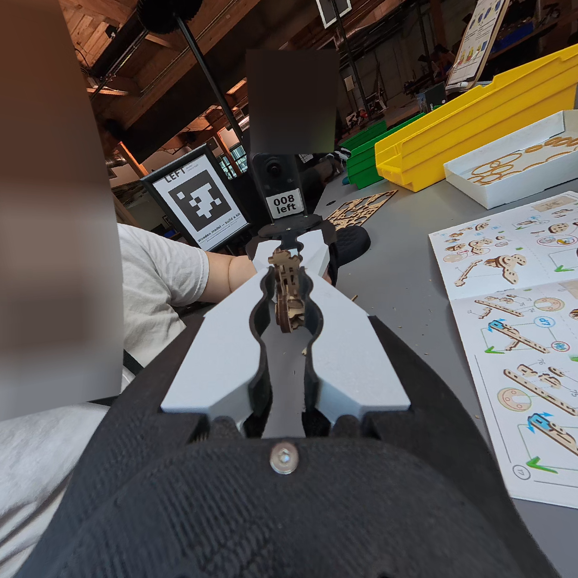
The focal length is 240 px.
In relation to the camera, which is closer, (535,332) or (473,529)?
(473,529)

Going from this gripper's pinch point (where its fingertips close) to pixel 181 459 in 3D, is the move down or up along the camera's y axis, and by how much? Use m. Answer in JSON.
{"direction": "down", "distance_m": 0.048}

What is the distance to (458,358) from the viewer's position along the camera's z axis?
0.18 meters

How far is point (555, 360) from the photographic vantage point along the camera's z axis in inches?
5.90

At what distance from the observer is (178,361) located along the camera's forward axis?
77 millimetres

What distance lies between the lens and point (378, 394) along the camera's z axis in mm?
66

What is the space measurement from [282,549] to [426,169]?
1.886 feet

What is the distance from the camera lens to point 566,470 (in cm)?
11.5

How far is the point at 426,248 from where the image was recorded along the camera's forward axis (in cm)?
32.2

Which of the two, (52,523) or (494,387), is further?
(494,387)

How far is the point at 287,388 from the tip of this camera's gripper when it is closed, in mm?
144

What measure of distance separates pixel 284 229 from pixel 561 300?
8.96 inches

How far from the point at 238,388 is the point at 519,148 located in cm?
59.9

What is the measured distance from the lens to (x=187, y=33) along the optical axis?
1.39m

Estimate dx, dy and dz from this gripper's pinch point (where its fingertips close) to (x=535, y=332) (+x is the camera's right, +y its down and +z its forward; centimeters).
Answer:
(17.1, 4.3, 1.3)

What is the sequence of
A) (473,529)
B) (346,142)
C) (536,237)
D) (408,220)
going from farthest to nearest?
(346,142)
(408,220)
(536,237)
(473,529)

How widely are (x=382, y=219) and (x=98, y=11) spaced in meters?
4.31

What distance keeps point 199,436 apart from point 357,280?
309mm

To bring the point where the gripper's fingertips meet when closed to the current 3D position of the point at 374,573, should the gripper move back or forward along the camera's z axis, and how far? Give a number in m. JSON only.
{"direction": "back", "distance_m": 0.116}

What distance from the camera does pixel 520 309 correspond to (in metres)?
0.18

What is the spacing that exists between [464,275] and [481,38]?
1.18m

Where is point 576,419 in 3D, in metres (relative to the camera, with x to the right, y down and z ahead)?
(0.150, 0.068, 0.127)

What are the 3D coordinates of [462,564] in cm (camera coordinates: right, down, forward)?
(2.7, 4.3, 3.8)

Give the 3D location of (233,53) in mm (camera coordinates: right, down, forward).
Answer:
(-948, -4035, 4160)

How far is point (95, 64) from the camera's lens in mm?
3120

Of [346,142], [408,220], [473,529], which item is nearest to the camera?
[473,529]

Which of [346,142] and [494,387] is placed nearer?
[494,387]
